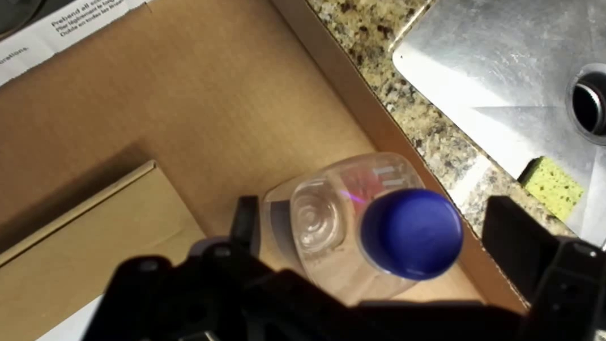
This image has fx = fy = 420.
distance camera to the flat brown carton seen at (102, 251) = 0.256 meters.
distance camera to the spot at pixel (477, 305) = 0.099 meters.
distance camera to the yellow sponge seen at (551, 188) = 0.517 meters.
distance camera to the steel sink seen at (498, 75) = 0.540 meters.
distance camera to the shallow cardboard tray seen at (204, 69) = 0.307 meters.
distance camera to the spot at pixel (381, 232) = 0.134 meters.
